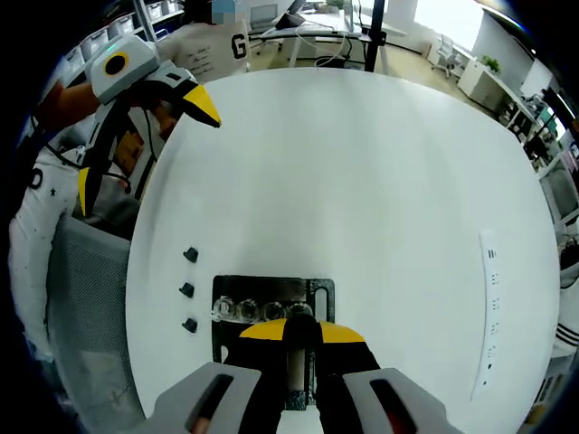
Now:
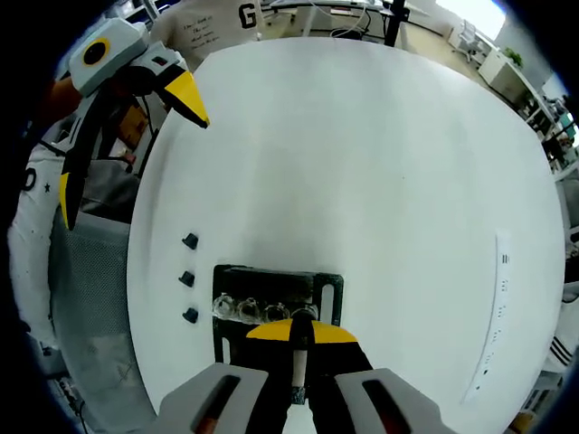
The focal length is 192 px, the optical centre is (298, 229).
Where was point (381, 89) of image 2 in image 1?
[362, 111]
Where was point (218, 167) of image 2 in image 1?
[216, 186]
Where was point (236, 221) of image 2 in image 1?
[234, 235]
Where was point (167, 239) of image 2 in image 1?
[168, 252]
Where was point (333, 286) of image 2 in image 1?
[325, 290]
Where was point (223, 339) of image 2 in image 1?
[222, 347]
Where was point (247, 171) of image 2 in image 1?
[243, 189]
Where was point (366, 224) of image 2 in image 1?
[353, 232]
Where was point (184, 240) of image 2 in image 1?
[184, 254]
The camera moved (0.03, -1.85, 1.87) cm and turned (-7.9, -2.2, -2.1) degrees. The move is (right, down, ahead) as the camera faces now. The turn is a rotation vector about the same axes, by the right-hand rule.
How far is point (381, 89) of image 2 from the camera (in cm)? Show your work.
Same point in image 1: (362, 111)
Lens distortion: too large to triangulate
Depth ~ 22.9 cm
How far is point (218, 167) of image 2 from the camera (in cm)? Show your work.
Same point in image 1: (216, 186)
Lens distortion: too large to triangulate
Depth ~ 22.3 cm
